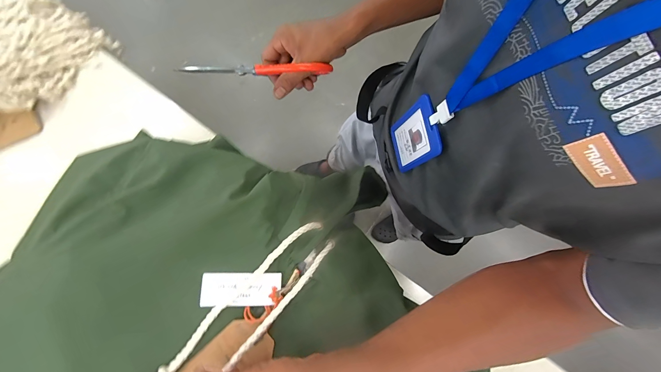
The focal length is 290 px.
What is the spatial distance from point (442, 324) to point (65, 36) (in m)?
0.856

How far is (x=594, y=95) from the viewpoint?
0.155 metres

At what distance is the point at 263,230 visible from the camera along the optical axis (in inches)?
12.62

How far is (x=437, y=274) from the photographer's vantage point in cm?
126.4

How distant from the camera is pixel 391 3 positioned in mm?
355

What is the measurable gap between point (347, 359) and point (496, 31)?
0.876 ft

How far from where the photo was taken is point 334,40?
36.3 cm

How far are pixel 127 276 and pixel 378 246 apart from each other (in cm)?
116.3

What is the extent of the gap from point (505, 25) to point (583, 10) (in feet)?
0.150

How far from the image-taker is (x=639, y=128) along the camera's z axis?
0.478 ft

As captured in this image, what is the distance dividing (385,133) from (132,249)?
34.5 cm

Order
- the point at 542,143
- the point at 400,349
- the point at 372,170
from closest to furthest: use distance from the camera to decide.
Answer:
the point at 542,143
the point at 400,349
the point at 372,170

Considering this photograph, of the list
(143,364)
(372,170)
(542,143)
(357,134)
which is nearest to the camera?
(542,143)

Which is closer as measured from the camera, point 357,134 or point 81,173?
point 81,173

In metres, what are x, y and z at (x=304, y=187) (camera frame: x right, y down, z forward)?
(-0.035, 0.002, 0.380)

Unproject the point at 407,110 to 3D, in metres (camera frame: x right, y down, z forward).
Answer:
(0.096, -0.094, 0.358)

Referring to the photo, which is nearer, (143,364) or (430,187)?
(143,364)

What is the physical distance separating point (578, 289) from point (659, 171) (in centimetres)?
14.5

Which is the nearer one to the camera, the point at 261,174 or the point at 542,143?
the point at 542,143

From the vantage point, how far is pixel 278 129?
1.368 metres

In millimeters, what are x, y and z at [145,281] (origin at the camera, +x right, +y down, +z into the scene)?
(-189, 97, 291)

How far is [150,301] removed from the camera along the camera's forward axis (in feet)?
0.952

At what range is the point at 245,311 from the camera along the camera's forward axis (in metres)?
0.299
